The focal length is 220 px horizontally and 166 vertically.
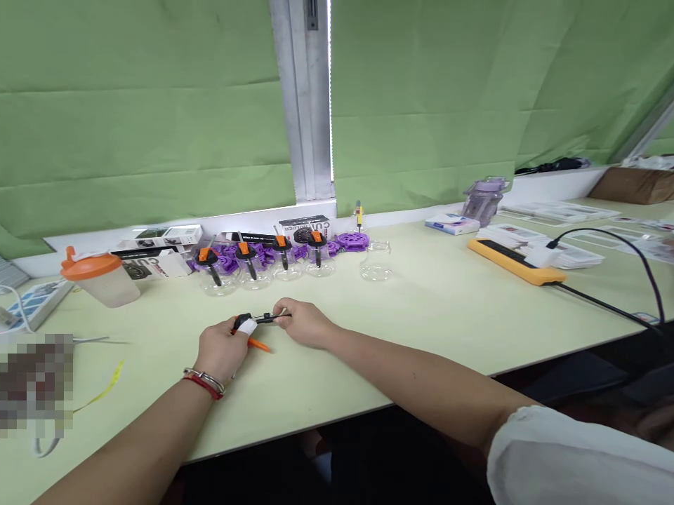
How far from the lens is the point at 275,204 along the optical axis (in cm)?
60.6

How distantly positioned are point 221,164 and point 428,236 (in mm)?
662

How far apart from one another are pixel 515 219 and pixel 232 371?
3.597ft

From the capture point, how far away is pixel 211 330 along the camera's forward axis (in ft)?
0.976

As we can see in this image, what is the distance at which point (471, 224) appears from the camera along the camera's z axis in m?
0.786

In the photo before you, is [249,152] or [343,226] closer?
[249,152]

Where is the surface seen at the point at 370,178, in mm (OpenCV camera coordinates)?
(98, -309, 726)

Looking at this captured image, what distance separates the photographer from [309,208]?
72.5 cm

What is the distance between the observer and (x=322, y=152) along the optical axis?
67.9 cm

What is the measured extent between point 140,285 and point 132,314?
14.6 centimetres

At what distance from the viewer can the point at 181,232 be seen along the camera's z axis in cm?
52.6

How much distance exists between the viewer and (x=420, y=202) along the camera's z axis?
33.93 inches

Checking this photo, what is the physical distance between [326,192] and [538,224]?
73.5 cm

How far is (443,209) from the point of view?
0.897m

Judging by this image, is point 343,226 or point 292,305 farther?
point 343,226

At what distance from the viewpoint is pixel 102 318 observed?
0.389 m

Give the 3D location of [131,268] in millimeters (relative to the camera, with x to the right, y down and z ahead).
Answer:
(-497, 50, 473)

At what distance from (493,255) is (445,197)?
382 mm

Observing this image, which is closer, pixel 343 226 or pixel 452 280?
pixel 452 280

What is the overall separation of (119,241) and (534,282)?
0.951 m

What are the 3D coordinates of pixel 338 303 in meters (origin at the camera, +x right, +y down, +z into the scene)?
(0.000, 0.136, 0.452)
